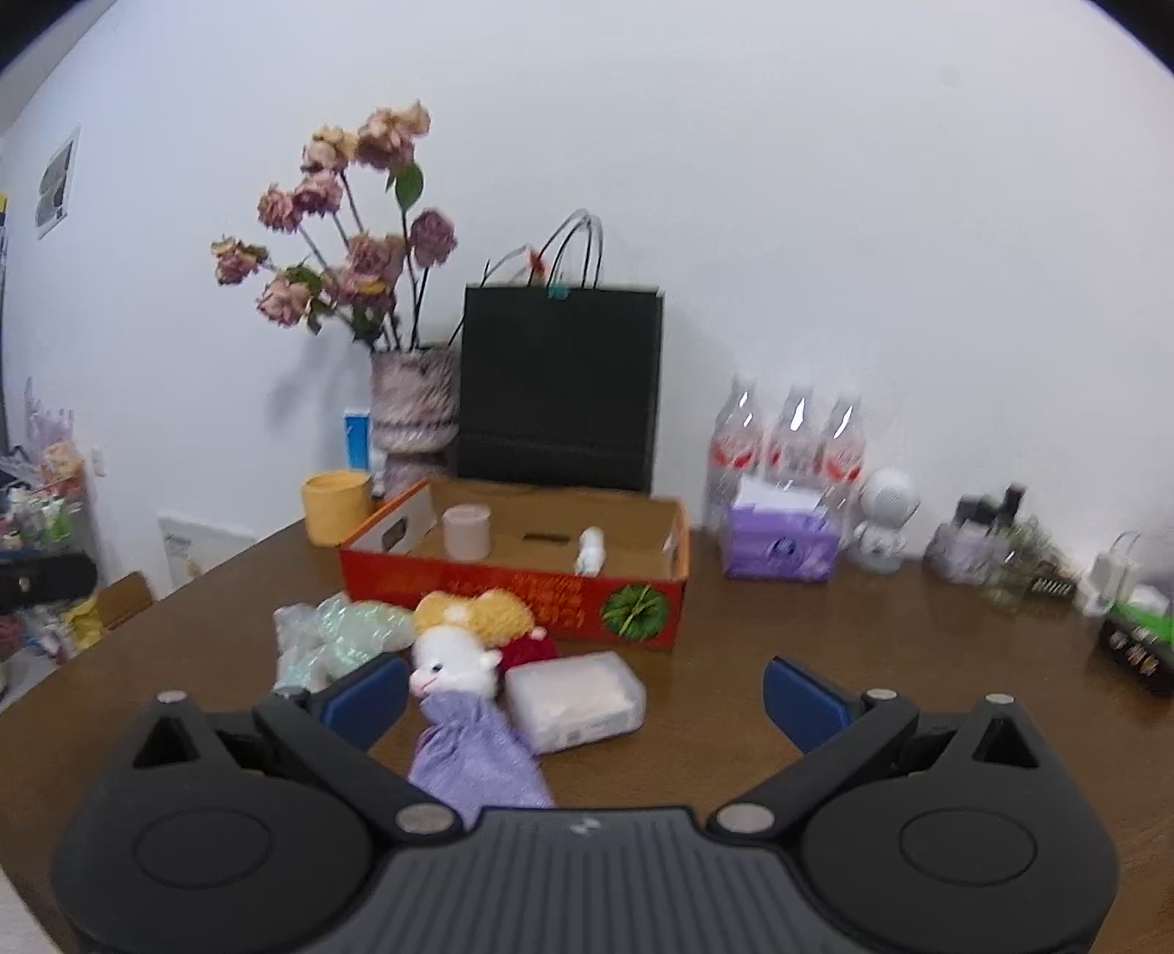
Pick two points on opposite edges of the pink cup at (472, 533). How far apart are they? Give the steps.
Physical size ~ 5.6 cm
Endpoints: (443, 533), (490, 533)
Apparent size = 490 - 443 = 47 px
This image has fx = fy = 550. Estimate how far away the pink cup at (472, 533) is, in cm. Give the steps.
Distance from the camera = focal length * physical size / apparent size = 550 * 5.6 / 47 = 65.5 cm
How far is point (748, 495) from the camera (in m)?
0.668
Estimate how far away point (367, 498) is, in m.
0.684
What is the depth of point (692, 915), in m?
0.041
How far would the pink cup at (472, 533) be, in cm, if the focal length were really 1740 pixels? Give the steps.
Distance from the camera = focal length * physical size / apparent size = 1740 * 5.6 / 47 = 207.3 cm
